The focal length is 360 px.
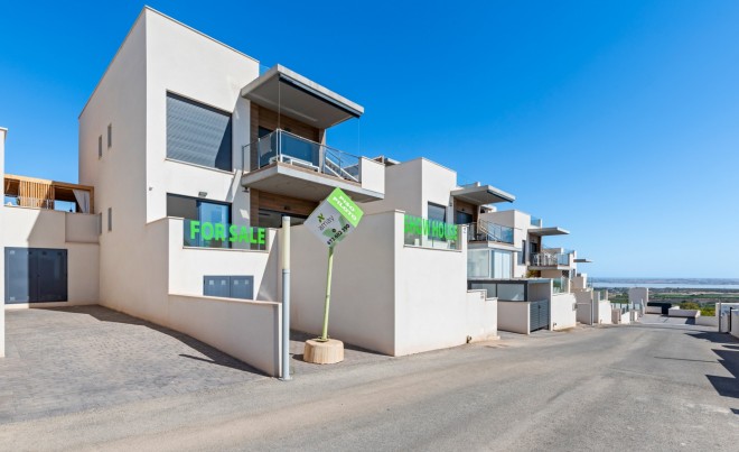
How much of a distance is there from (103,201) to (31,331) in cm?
751

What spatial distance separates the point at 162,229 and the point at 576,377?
476 inches

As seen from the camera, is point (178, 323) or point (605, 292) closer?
point (178, 323)

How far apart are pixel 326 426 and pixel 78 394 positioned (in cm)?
426

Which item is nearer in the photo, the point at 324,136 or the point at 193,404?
the point at 193,404

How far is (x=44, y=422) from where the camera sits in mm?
4965

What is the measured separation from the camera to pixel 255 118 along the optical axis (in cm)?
1540

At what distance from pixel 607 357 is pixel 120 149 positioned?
63.8 ft

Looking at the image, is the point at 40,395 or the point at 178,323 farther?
the point at 178,323

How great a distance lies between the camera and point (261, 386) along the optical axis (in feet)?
22.6

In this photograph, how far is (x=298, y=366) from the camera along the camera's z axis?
8508 mm

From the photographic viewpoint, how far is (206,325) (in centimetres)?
929

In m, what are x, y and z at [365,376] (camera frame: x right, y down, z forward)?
(-0.09, 3.33, 7.96)

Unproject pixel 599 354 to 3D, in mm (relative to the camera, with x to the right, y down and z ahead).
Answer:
(7983, 4467, 12445)

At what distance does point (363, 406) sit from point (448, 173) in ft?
59.9

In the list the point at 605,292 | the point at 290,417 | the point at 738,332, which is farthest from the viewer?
the point at 605,292

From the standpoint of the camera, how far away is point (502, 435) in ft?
16.3

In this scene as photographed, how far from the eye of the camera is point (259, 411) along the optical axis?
5656 mm

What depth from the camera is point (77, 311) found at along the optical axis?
13.1 metres

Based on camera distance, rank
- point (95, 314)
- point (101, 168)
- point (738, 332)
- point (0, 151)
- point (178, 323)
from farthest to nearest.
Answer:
point (738, 332) > point (101, 168) > point (95, 314) > point (178, 323) > point (0, 151)

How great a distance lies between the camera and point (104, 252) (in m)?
14.9

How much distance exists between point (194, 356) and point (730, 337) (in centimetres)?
2886

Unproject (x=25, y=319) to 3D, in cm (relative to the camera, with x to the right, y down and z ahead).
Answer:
(-1084, 293, 1130)
